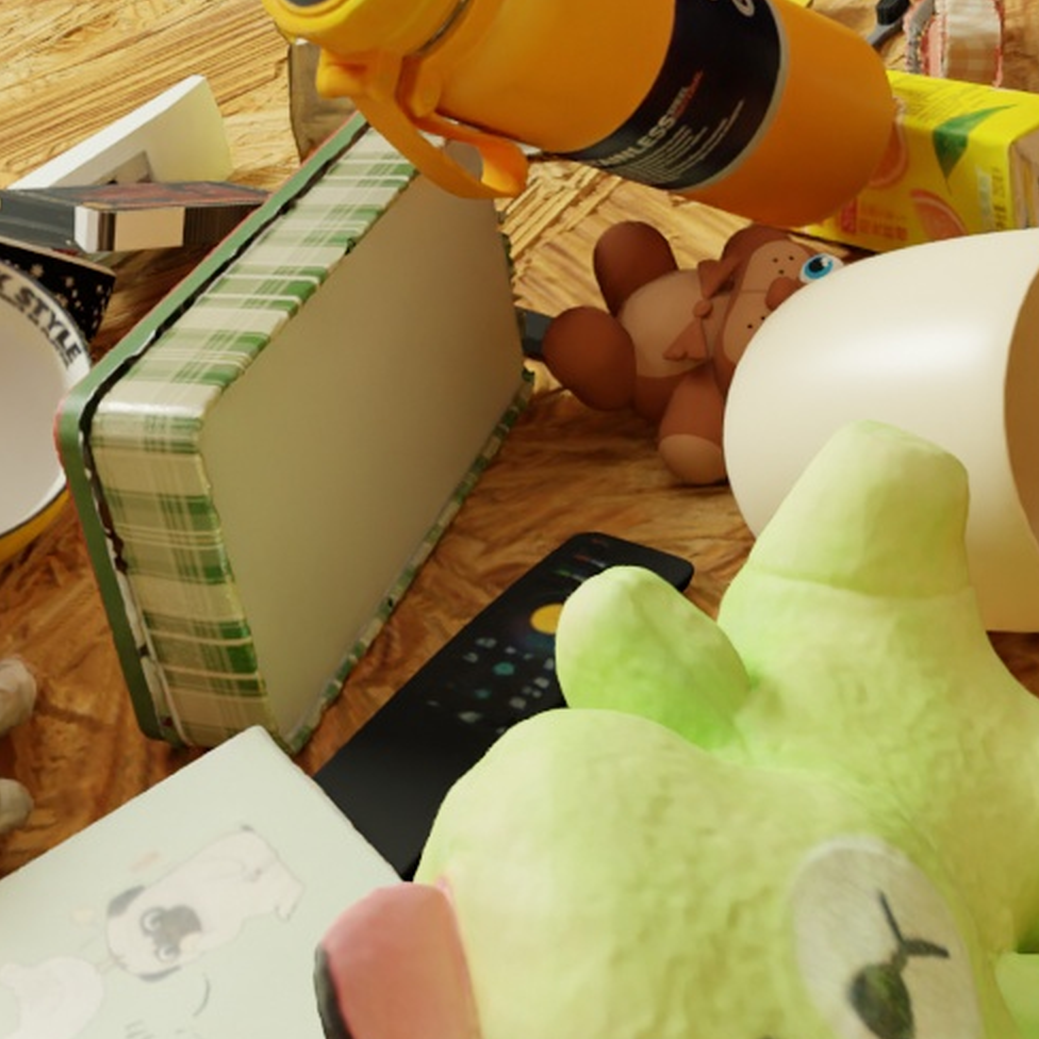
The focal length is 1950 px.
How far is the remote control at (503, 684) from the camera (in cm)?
50.6
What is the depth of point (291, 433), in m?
0.55
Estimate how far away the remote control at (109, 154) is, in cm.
86.5
